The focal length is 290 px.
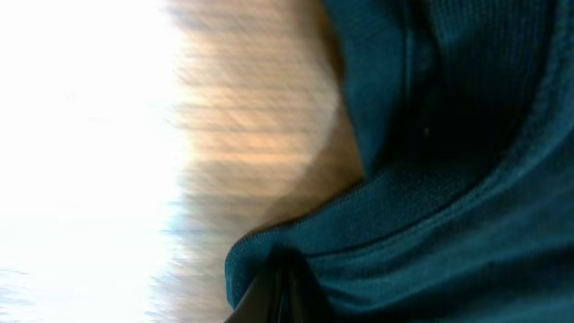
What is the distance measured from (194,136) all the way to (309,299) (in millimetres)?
46

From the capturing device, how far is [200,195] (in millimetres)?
80

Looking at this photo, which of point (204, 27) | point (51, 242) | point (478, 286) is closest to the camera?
point (204, 27)

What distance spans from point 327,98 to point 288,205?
0.033 meters

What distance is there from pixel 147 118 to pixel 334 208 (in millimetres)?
55

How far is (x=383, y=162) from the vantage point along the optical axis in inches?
3.13

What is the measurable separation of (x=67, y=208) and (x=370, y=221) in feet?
0.277

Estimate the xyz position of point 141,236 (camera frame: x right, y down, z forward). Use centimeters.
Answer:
(-4.3, 2.2, 8.5)

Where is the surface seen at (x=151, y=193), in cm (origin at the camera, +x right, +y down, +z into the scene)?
(-3.7, 0.8, 7.8)

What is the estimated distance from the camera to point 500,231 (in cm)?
9.2

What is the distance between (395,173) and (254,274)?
5.5cm

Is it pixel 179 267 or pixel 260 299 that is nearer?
pixel 260 299

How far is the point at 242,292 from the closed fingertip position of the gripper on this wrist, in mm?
18

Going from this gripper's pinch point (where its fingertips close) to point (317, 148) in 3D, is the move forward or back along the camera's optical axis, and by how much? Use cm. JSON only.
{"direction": "back", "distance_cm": 1.8}

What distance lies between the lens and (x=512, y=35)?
6.3 centimetres

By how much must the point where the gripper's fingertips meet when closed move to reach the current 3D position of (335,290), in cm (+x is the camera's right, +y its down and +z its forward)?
(1.8, 1.1, 0.5)

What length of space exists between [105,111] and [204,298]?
0.233ft

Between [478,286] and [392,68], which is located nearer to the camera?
[392,68]

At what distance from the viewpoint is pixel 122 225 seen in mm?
82

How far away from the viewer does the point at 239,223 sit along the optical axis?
87 mm

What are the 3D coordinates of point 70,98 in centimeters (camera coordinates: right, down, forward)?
(-4.8, -1.4, 6.3)

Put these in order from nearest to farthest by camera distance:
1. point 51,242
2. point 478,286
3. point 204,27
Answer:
point 204,27 → point 51,242 → point 478,286

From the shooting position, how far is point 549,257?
10.3 cm

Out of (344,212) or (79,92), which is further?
(344,212)

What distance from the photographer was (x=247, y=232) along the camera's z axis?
0.293 feet

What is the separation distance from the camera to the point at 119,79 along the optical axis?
63mm

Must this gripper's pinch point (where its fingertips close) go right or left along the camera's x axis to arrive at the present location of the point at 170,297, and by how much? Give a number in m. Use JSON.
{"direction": "left", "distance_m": 0.039}
